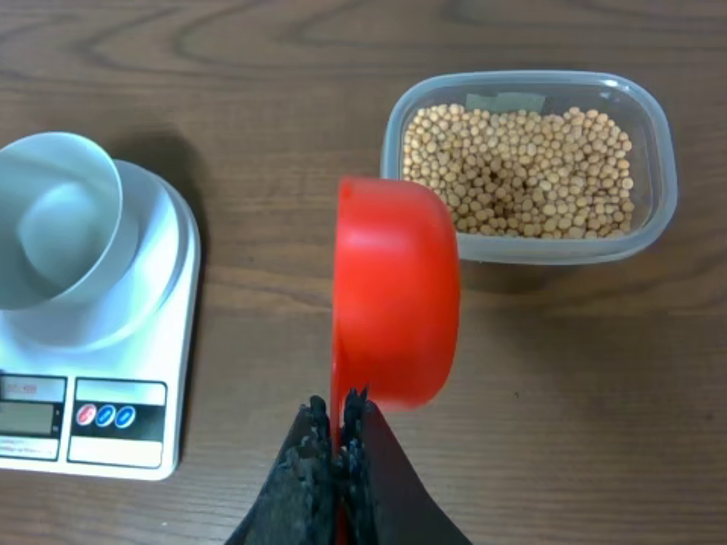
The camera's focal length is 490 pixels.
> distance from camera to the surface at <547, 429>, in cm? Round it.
31
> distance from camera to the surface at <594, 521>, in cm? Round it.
30
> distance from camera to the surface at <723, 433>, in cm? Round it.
31
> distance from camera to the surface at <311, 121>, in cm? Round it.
39
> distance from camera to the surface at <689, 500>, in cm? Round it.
30
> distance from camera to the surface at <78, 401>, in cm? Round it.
32
